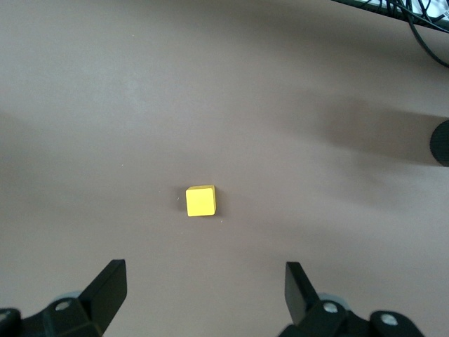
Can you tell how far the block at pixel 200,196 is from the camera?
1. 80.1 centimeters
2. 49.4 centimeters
2.
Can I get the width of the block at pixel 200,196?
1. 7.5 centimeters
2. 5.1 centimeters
2.
